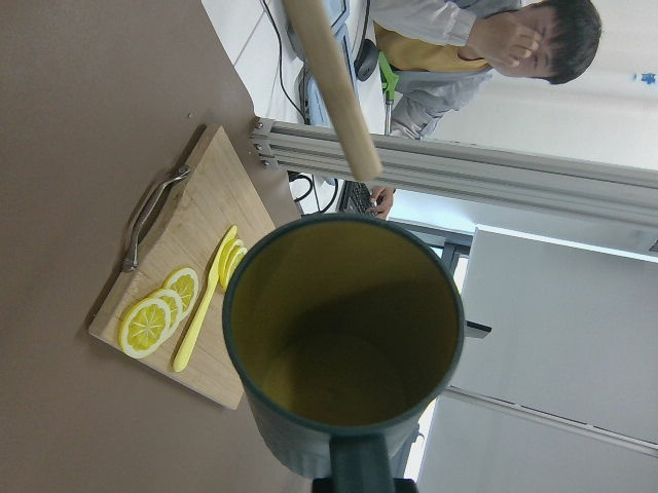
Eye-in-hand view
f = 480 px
Query: Tell me: the surface at 29,178 or the surface at 339,344, which is nearer the camera?
Result: Depth-wise, of the surface at 29,178 and the surface at 339,344, the nearer is the surface at 339,344.
